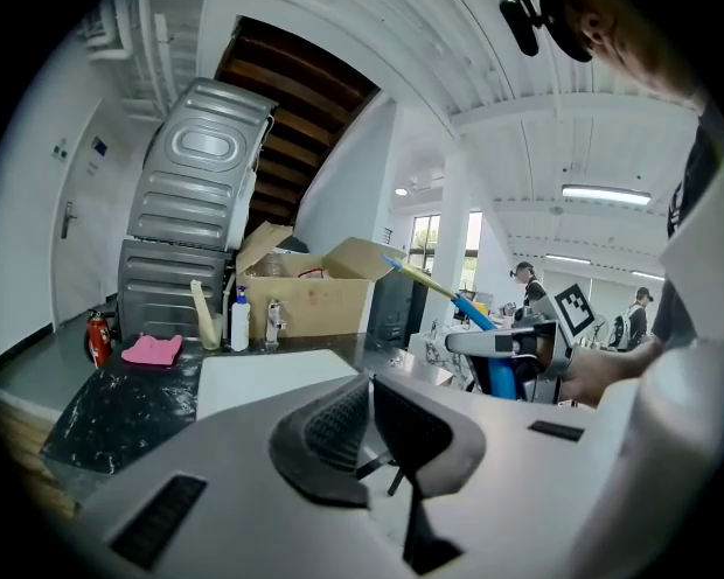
Prompt: Range to the spot at (356, 358)? Answer in a sentence.
Response: I'd estimate 61 centimeters.

Prompt: Who is nearer to the camera, the spot at (230, 203) or the spot at (448, 144)? Tell me briefly.
Response: Going with the spot at (230, 203).

Prompt: The spot at (489, 210) — depth? Answer in a sentence.
Response: The spot at (489, 210) sits about 238 centimeters away.

